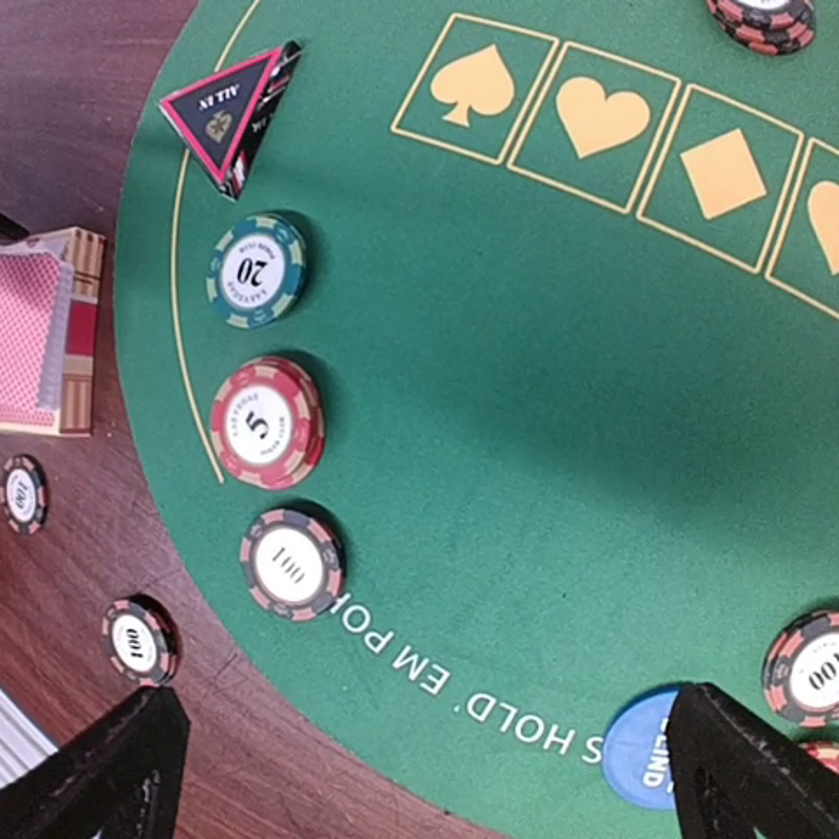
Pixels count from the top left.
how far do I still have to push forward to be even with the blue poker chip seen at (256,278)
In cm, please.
Around 13.8 cm
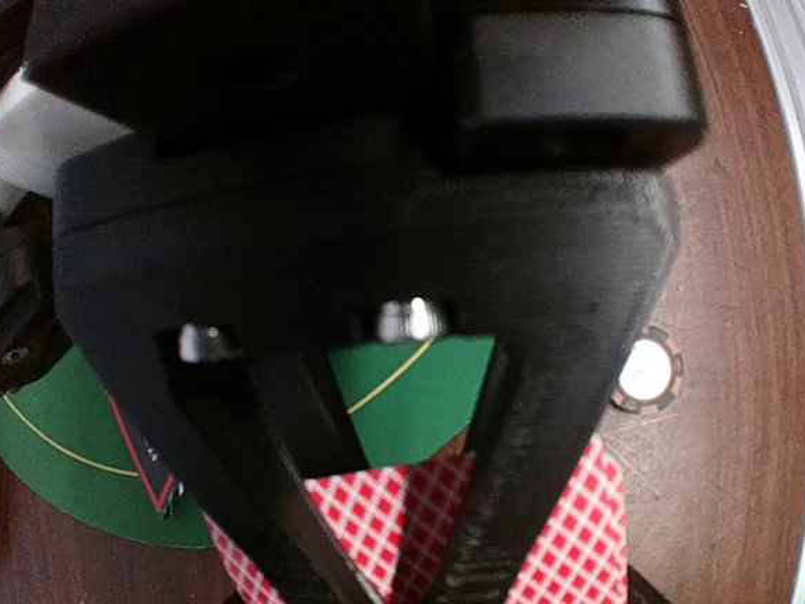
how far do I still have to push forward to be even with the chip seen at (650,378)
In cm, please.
Around 11.0 cm
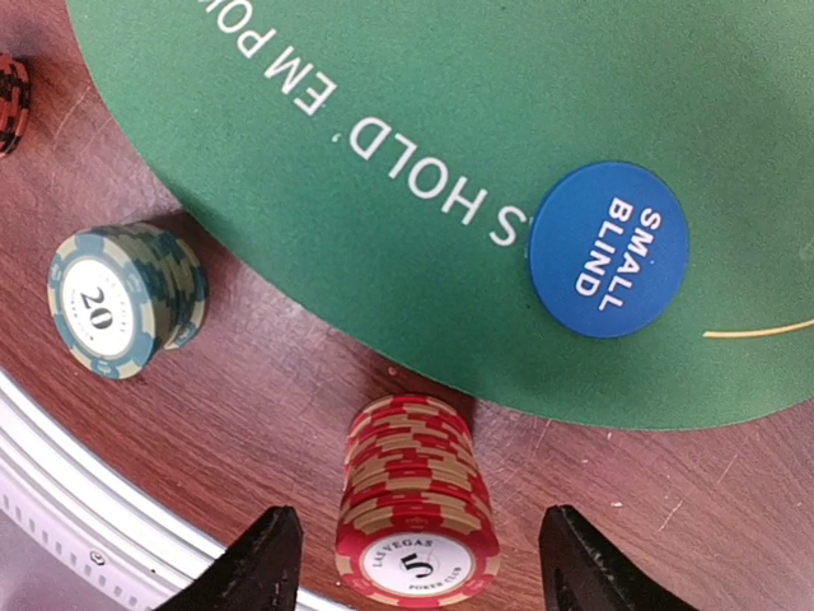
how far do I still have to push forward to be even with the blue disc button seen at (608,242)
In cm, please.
Around 4.1 cm
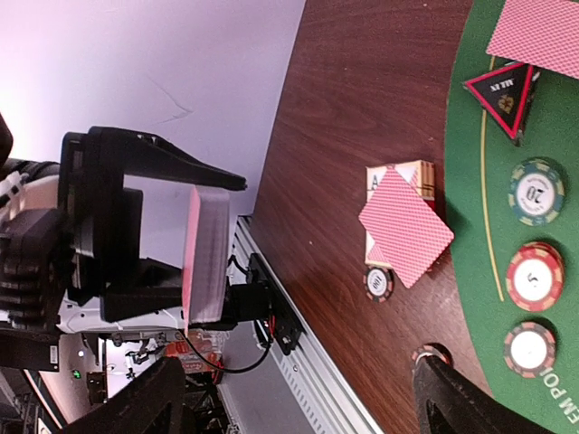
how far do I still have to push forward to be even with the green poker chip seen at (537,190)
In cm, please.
Around 8.2 cm
